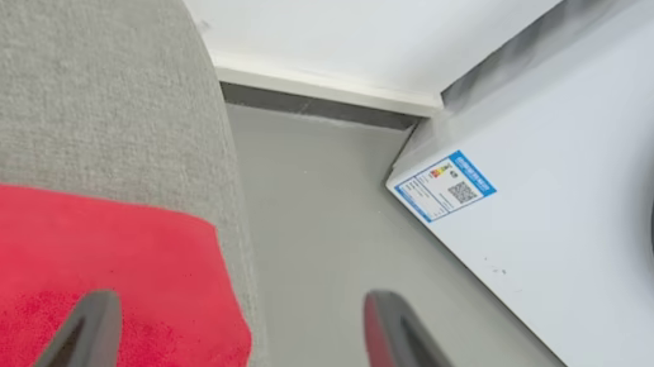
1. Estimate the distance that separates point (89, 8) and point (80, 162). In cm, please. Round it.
approx 9 centimetres
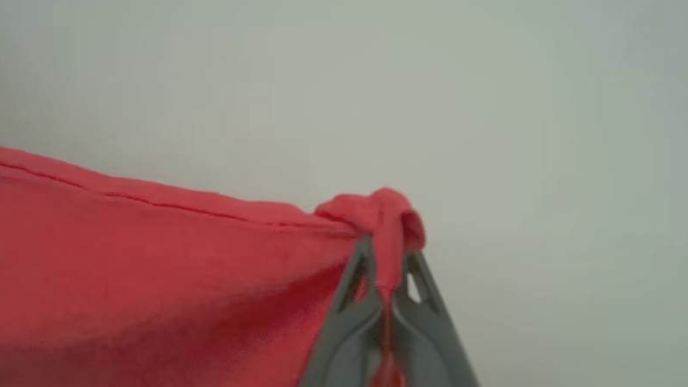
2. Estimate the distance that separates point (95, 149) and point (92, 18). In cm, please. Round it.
approx 8 centimetres
